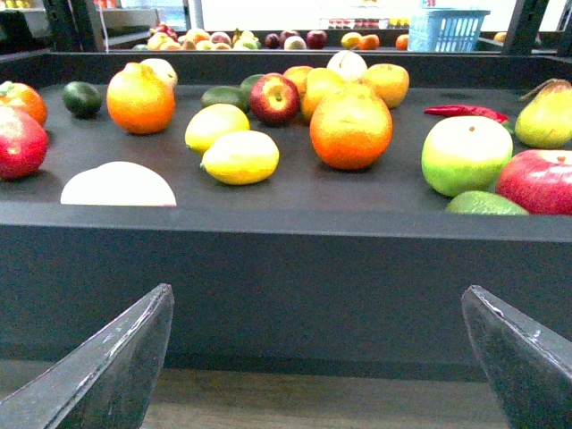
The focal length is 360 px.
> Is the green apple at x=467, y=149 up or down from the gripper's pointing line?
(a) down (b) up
a
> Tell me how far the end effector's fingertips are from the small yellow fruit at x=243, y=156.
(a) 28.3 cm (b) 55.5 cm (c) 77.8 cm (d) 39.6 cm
a
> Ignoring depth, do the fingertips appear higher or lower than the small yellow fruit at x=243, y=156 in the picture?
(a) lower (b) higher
a
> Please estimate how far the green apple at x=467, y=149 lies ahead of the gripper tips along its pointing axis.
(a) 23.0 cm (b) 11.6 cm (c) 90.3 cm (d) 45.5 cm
a
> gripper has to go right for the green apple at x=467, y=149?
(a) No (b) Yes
b
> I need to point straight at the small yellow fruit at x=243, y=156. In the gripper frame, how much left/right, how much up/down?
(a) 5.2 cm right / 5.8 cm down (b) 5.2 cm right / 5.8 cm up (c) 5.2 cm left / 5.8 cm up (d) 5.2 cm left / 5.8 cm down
d
